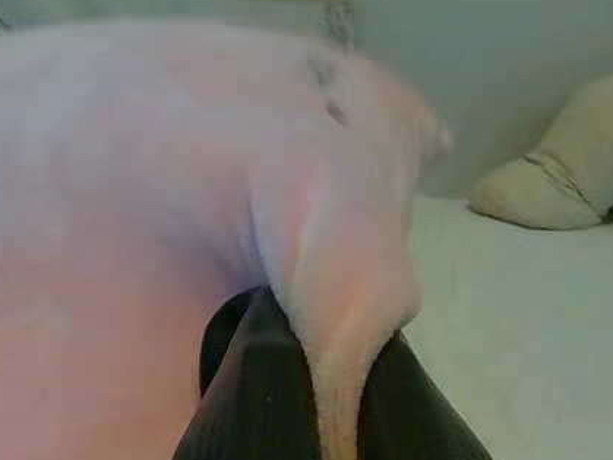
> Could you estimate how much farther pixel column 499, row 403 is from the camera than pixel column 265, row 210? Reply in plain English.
Around 44.2 cm, I think.
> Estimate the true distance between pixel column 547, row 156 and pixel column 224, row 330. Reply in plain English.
Just about 118.2 cm.
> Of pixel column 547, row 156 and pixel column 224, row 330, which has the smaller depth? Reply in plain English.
Should be pixel column 224, row 330.
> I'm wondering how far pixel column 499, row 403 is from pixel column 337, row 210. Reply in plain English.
Straight line: 50.4 cm.
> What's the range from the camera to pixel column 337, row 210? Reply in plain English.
9.0 cm.
